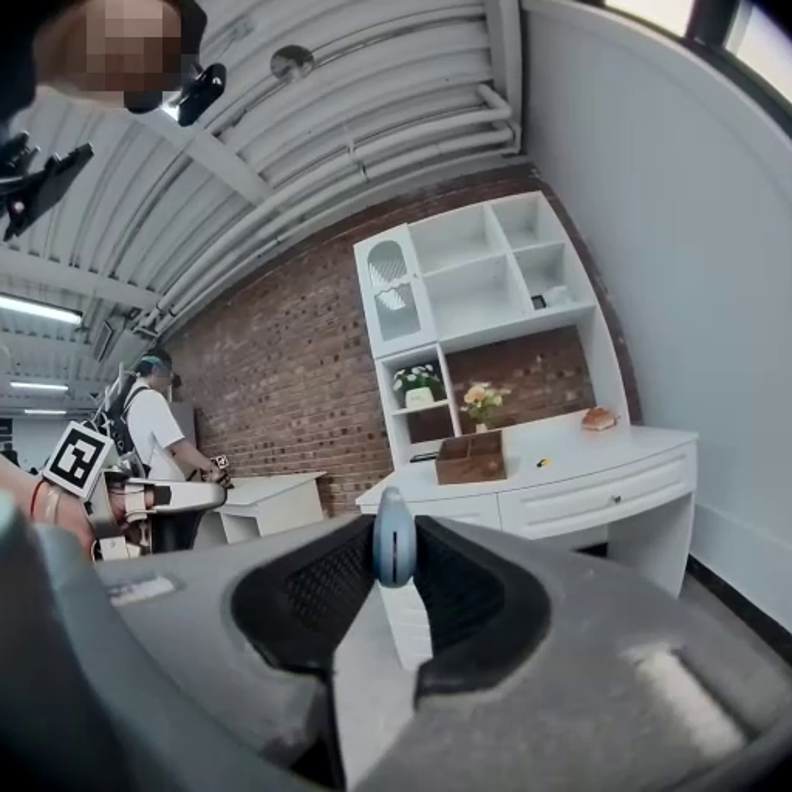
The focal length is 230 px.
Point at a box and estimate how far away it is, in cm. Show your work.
Position in the image: (471, 457)
Endpoints: (435, 463), (502, 454)
Size in the image = sqrt((502 - 435)^2 + (463 - 454)^2) = 68 px
Actual size ≈ 18.8 cm
Distance from the camera = focal length * actual size / size in the image = 230 * 18.8 / 68 = 63.6 cm
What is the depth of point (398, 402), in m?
1.126
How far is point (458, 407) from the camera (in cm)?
121.7
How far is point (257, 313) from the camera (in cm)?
174.3
